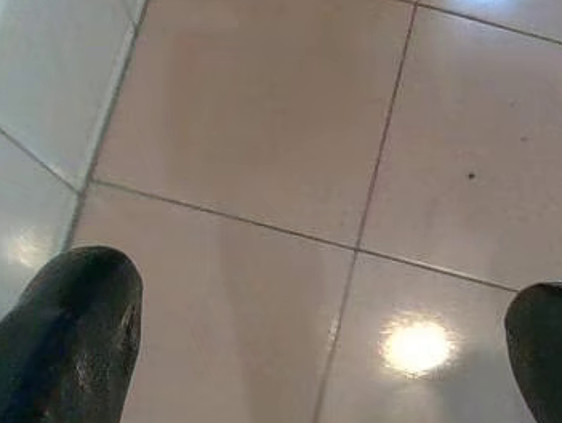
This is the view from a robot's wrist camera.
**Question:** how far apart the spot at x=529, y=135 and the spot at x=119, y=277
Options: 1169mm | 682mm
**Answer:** 682mm

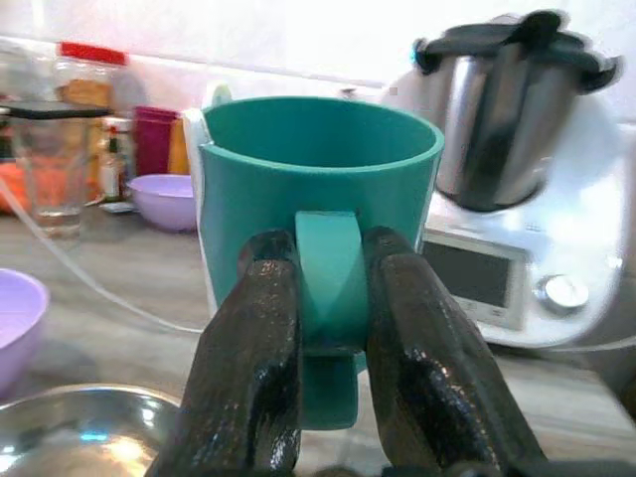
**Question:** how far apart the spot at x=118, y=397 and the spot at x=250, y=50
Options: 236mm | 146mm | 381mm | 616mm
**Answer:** 616mm

